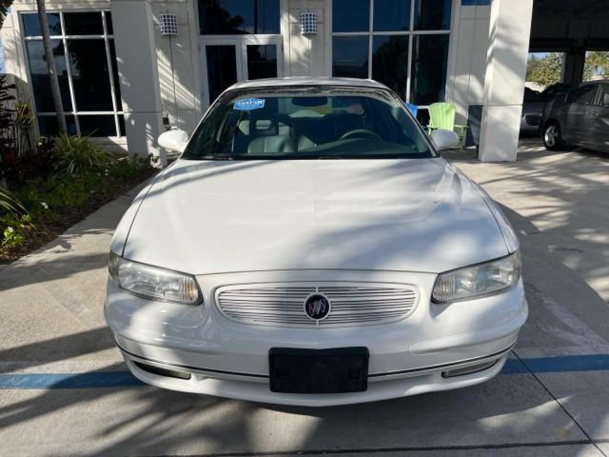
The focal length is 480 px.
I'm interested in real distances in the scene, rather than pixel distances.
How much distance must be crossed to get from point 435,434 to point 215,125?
2.54m

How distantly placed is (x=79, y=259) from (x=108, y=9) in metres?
7.81

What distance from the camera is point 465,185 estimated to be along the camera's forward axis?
282 cm

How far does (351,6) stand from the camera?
416 inches

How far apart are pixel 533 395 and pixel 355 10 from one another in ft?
32.3

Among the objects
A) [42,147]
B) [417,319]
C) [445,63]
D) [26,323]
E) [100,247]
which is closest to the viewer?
[417,319]

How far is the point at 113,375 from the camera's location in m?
2.78

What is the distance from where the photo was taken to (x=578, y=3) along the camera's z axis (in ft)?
55.8

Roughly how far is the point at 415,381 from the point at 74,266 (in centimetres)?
344

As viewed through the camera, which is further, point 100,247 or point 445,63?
point 445,63

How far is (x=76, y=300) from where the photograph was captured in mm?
3676

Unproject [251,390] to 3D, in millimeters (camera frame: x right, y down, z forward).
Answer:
(-226, 689, 2049)

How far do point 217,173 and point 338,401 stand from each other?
160 cm

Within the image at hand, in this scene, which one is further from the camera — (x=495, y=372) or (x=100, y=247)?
(x=100, y=247)

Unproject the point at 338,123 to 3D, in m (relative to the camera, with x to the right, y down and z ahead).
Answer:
(0.25, -0.77, 3.53)

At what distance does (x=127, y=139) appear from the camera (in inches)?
346

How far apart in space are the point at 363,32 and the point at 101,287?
346 inches

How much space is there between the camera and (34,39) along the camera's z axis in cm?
1039

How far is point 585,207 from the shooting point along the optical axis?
6141mm

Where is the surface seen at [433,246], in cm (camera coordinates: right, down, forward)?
(56, 8, 209)

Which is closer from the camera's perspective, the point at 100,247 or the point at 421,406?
the point at 421,406

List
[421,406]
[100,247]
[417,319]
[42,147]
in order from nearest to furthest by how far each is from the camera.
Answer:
[417,319]
[421,406]
[100,247]
[42,147]

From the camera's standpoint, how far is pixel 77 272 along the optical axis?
166 inches
